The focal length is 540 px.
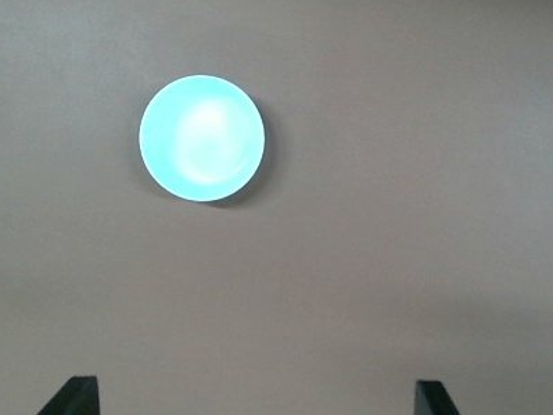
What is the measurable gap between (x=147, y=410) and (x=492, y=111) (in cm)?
48.2

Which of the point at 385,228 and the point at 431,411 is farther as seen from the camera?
the point at 385,228

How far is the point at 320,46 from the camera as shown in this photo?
0.544 metres

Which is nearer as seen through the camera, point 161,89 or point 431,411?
point 431,411

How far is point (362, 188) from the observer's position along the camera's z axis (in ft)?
1.817

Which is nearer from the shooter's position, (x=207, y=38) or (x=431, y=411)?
(x=431, y=411)

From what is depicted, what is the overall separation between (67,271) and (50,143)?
0.135 meters

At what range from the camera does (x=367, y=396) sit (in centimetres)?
57.2

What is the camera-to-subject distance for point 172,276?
571 mm

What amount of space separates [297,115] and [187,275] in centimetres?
20.2

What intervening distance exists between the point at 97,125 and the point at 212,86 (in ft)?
0.437

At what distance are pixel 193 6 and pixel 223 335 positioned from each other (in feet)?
1.125

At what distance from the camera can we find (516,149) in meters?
0.542

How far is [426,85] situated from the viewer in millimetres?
542

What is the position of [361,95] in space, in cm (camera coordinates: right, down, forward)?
(8.7, -11.5, 54.6)

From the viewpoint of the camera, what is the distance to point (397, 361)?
1.860ft

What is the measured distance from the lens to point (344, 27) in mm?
541

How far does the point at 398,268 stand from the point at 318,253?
0.281ft

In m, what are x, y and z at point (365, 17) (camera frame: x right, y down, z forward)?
(0.091, -0.194, 0.539)

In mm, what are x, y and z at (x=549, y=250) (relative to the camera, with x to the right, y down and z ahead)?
(286, 45, 549)

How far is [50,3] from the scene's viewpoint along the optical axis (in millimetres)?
554
